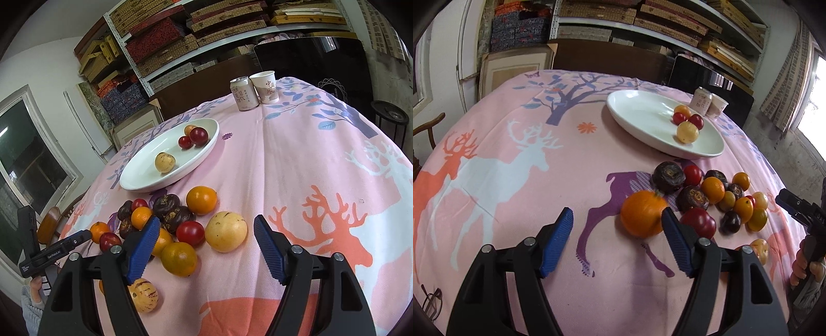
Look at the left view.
I'm curious how wide the yellow fruit at 225,234 is.
42 millimetres.
Please report the distance between the lens and the yellow fruit at 225,234.
139 millimetres.
